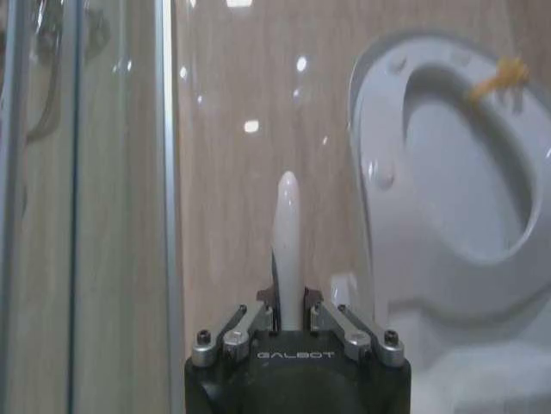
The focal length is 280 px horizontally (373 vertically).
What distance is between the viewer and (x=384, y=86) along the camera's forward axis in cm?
52.7

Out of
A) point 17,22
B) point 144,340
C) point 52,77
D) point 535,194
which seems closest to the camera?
point 17,22

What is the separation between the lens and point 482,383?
1.362ft

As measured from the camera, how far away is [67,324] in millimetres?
699

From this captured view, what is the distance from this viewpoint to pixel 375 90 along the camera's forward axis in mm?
526

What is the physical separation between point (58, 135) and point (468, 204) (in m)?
1.008

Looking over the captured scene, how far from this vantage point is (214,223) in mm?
773

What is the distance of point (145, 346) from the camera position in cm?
67.9

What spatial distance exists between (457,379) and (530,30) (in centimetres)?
93.0

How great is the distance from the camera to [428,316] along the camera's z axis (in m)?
0.434

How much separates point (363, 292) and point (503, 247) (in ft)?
0.810

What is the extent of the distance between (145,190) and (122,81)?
10.37 inches

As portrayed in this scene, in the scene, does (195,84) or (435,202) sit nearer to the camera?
(435,202)

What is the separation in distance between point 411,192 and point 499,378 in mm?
244

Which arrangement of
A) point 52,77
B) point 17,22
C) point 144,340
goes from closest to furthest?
1. point 17,22
2. point 144,340
3. point 52,77

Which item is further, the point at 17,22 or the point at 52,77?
the point at 52,77

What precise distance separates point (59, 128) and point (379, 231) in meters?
0.868

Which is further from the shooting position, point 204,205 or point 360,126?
point 204,205

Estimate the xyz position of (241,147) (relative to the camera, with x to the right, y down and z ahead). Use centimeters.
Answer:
(-10.7, -13.7, 81.9)

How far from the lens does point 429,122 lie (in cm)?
54.3

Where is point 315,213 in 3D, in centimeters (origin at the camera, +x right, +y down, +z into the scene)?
(10.7, 0.7, 79.1)

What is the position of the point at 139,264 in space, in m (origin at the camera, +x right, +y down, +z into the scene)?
(-0.353, 0.103, 0.708)

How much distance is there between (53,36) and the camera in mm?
816
